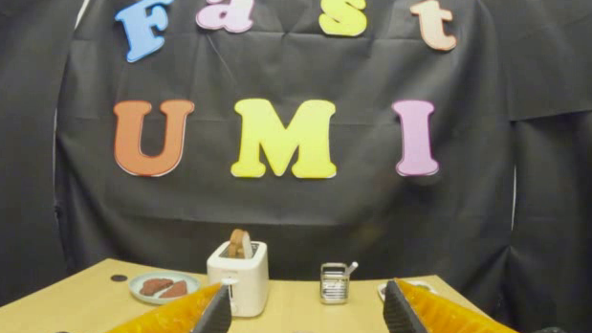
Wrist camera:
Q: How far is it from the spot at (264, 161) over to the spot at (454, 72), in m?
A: 0.798 m
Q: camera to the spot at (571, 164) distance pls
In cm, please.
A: 71.6 cm
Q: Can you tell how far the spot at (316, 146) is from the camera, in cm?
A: 104.4 cm
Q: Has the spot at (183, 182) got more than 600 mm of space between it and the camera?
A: yes
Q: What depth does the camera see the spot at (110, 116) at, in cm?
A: 111.3 cm
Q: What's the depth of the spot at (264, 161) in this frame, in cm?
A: 104.8 cm
